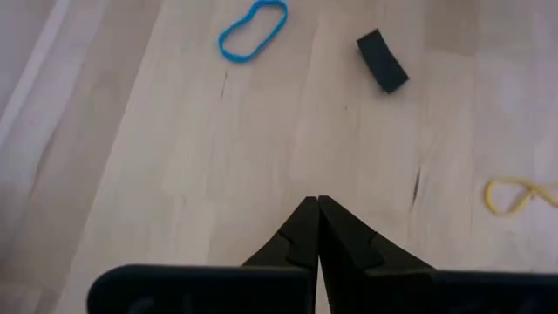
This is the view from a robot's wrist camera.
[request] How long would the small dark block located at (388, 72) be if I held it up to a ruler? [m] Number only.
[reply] 0.051
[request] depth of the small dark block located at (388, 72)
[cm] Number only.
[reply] 21.9
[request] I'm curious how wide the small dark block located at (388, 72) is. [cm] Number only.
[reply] 2.0
